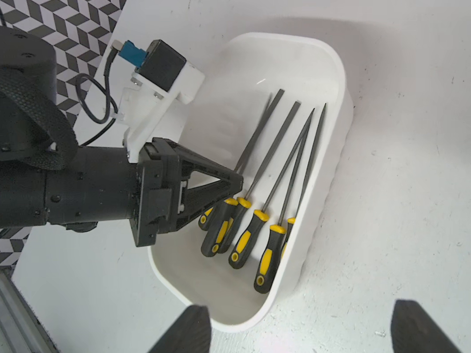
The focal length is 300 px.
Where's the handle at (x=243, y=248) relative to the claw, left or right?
Left.
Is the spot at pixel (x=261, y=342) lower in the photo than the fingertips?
Yep.
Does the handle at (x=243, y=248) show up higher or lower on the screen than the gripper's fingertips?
Higher.
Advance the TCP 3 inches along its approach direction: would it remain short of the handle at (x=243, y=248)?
Yep.
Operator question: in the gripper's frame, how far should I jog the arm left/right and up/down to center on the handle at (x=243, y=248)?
Left: 1.4 inches and down: 5.4 inches.
